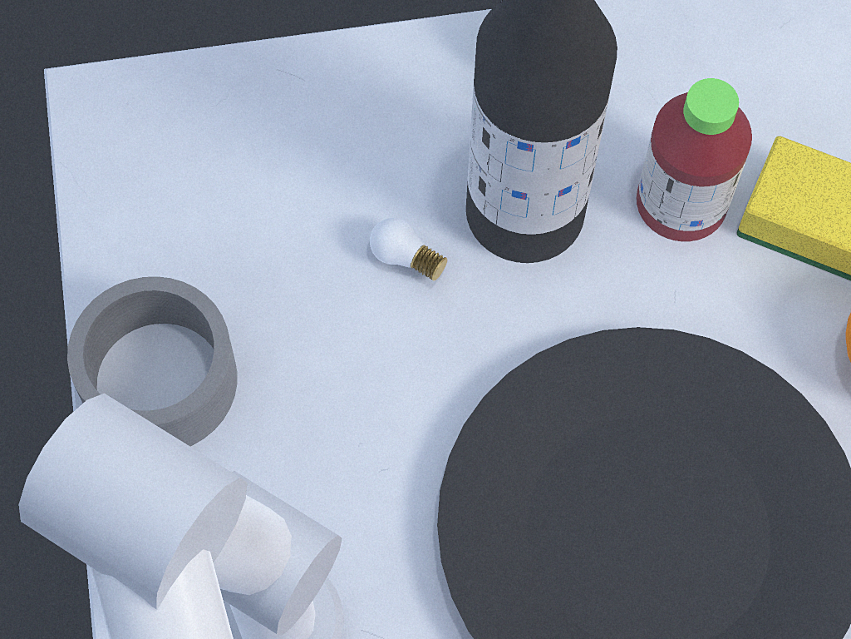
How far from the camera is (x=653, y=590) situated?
3.231ft

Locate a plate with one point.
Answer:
(646, 498)

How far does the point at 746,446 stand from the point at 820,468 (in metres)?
0.04

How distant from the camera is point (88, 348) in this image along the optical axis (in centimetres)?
100.8

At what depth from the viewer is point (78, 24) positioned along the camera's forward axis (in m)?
2.17

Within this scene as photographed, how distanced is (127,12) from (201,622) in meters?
1.67

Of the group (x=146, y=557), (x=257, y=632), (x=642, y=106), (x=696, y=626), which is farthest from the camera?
(x=642, y=106)

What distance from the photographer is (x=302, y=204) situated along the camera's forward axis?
1.09 m

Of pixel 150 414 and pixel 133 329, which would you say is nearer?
pixel 150 414

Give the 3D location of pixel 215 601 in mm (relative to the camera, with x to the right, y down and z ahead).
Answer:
(-76, 102, 623)

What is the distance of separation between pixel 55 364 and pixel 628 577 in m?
1.14

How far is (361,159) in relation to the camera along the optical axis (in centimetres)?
110.3

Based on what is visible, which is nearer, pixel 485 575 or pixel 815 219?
pixel 485 575

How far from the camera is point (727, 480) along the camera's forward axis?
1.01 metres

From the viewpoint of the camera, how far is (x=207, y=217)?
108.5 cm

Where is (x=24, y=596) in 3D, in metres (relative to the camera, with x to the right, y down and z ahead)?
(-0.437, 0.301, 1.866)

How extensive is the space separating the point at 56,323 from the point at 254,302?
39.09 inches

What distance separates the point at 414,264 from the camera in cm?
105.6
